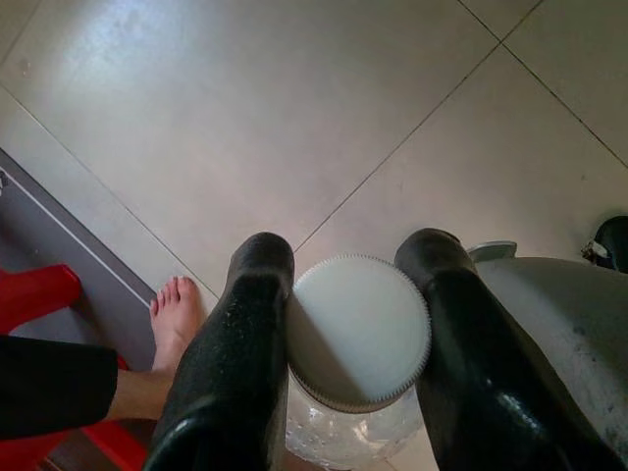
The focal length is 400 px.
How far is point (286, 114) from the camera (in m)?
0.61
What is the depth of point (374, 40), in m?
0.58
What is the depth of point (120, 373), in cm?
56.6
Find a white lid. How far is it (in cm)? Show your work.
Location: (356, 321)
Opposite edges: (358, 255), (358, 411)
Span in pixels = 411 - 255 = 156 px
Actual span ~ 2.8 cm
Distance = focal length * actual span / span in pixels = 400 * 2.8 / 156 = 7.2 cm
